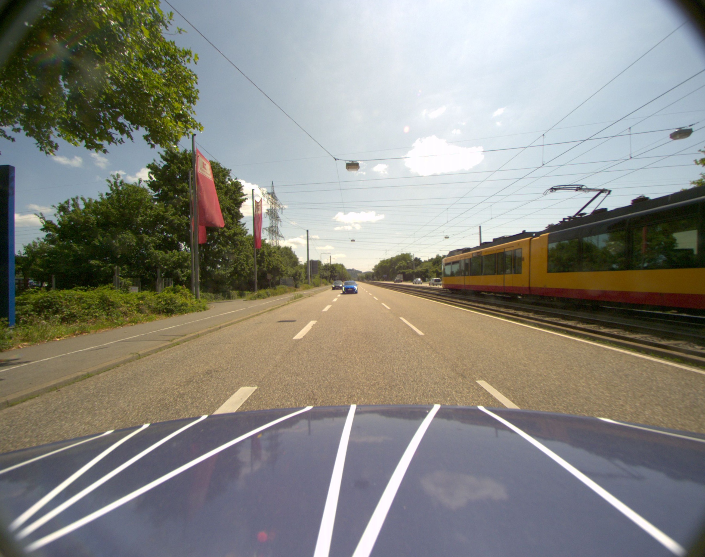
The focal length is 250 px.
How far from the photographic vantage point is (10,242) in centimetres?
664

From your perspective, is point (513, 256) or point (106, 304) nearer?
point (106, 304)

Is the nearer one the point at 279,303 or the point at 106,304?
the point at 106,304

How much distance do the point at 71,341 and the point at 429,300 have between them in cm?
1633

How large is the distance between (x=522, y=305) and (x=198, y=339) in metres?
15.1

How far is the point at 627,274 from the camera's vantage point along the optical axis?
789 centimetres

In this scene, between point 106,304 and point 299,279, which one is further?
point 299,279

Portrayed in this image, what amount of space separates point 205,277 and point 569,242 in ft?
83.4

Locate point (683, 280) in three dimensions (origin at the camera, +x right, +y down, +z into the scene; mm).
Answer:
(8606, -14, 6473)

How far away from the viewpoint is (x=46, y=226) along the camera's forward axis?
682 inches

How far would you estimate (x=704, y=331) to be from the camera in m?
6.50

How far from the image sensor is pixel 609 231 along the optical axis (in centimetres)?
836

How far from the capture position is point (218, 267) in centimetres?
2329

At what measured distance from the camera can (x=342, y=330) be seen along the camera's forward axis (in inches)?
320

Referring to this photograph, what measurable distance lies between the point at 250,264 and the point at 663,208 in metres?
30.6

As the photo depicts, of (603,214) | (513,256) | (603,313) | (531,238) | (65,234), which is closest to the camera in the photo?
(603,313)

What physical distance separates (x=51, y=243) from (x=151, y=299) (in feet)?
46.2

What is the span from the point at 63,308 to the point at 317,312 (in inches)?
363

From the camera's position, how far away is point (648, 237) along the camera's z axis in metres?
9.32

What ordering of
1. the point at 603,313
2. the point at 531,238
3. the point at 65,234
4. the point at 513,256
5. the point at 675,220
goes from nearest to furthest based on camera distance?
1. the point at 675,220
2. the point at 603,313
3. the point at 531,238
4. the point at 513,256
5. the point at 65,234

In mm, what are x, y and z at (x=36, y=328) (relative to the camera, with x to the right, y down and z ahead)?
(-10088, 1503, 7872)

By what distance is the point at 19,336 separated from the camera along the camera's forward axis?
7348mm

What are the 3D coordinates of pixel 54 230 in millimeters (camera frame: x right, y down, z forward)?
(-21257, -3624, 17583)
